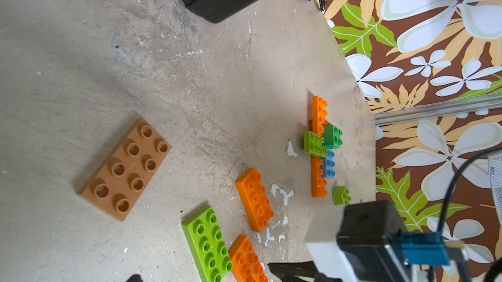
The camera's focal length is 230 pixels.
the lime green brick at (203, 231) span (centimeters) ... 6.4
the lime green brick at (203, 231) depth (from camera) (centimeters) ... 19.5
